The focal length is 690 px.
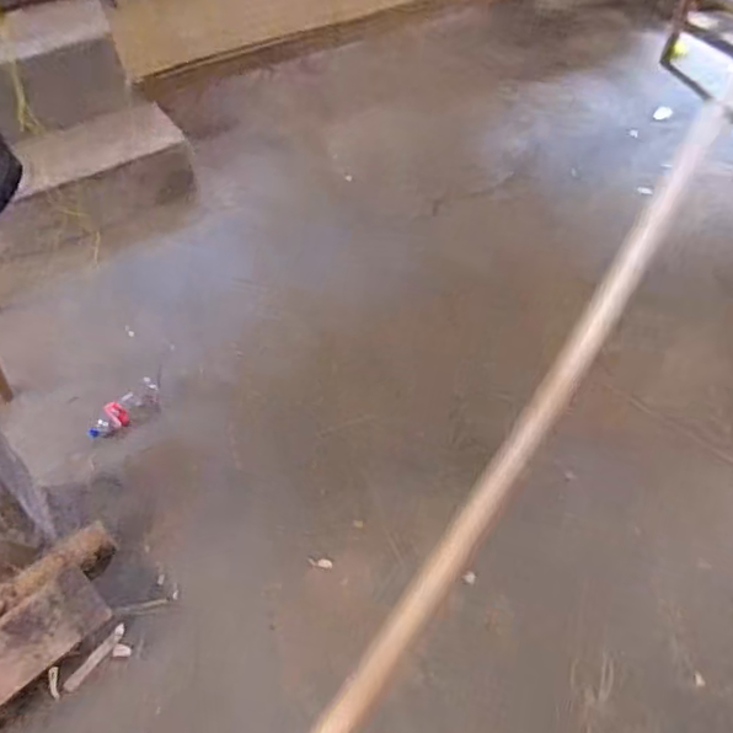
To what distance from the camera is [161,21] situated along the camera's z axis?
1.574 m

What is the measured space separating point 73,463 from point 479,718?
1090 millimetres

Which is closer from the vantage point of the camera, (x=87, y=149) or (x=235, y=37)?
(x=235, y=37)

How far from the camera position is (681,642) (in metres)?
1.296

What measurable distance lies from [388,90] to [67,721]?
217.4cm

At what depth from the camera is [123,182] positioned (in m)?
2.067

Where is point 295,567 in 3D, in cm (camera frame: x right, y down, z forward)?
(-15.4, 43.3, 143.2)

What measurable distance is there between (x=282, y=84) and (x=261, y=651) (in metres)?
1.955

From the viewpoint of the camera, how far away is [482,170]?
2.343m

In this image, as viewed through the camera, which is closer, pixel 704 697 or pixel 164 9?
pixel 704 697

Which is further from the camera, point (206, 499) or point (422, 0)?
point (422, 0)

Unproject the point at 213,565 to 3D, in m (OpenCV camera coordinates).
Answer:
(-0.336, 0.435, 1.448)

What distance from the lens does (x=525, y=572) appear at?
4.652ft

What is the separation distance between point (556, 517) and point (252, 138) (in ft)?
5.863

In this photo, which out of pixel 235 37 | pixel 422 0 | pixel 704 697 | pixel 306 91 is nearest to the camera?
pixel 704 697

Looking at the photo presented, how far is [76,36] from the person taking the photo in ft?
6.780

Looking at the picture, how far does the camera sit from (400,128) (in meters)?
2.569

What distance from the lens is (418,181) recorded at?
7.782 feet

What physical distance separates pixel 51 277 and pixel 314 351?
2.831ft

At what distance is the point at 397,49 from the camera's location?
7.969 ft

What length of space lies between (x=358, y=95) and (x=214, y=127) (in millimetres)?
536

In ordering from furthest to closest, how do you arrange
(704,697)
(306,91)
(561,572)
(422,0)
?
(306,91) → (422,0) → (561,572) → (704,697)

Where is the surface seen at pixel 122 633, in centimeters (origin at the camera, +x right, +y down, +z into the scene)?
(-49.5, 54.2, 132.3)
